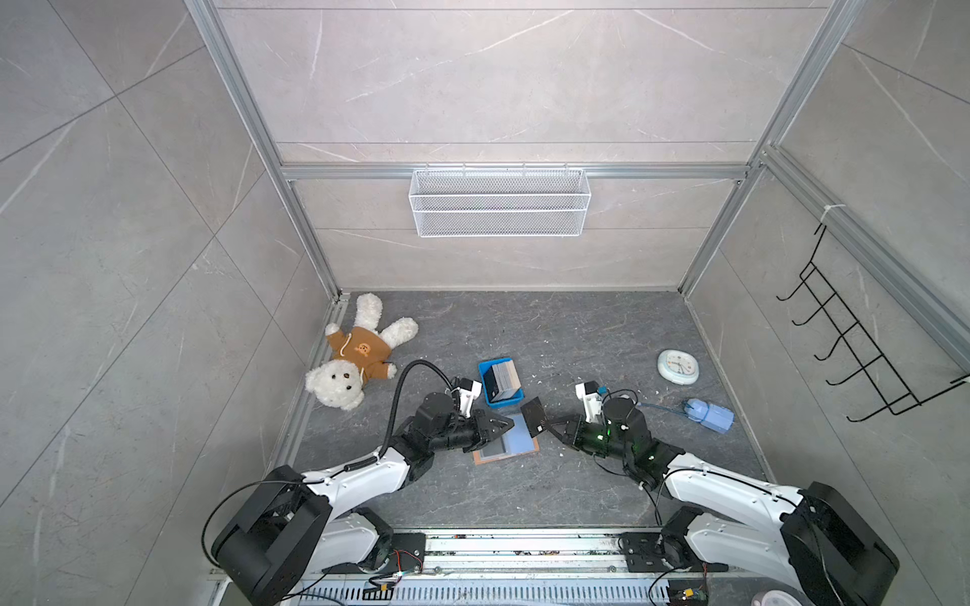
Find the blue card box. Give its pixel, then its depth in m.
(500, 376), 0.964 m
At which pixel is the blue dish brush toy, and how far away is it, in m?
(705, 413), 0.902 m
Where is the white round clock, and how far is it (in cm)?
(677, 367), 101.1 cm
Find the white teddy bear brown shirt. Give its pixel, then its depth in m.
(362, 352), 0.978 m
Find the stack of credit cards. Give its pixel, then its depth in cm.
(502, 380), 95.4 cm
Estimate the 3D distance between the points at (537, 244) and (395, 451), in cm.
75.0
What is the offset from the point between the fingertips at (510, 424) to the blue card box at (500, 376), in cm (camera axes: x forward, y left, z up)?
16.1, 1.8, 8.1
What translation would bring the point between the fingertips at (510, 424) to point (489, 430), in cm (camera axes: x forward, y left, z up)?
-5.9, 4.3, 0.5
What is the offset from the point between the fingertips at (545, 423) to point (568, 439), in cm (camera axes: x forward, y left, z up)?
-9.6, -3.1, -0.3
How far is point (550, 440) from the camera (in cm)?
90.7
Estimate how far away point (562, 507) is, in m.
0.811
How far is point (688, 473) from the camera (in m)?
0.575
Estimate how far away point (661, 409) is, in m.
0.954
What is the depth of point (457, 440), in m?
0.715
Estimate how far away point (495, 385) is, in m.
0.946
